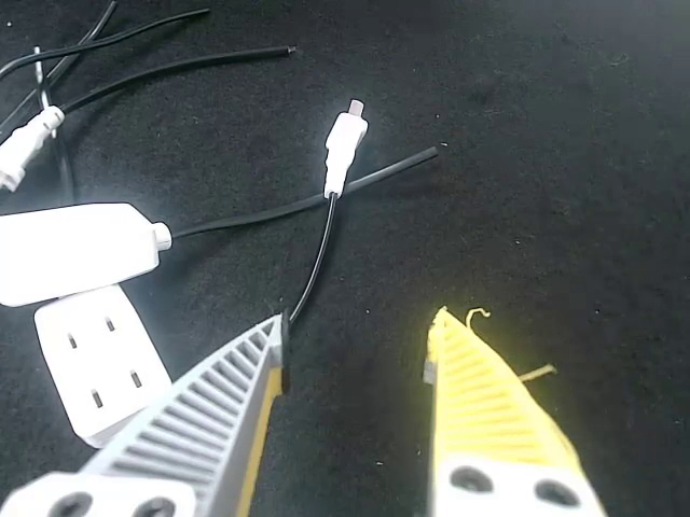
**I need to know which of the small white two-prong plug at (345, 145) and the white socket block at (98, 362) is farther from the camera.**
The more distant is the small white two-prong plug.

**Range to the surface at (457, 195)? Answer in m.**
That's 0.243 m.

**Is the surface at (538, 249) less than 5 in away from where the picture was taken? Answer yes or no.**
No

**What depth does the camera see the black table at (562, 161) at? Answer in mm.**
I'd say 268 mm.

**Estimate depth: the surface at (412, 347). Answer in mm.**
Its depth is about 196 mm.

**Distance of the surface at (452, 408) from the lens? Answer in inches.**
Depth: 3.8 in.

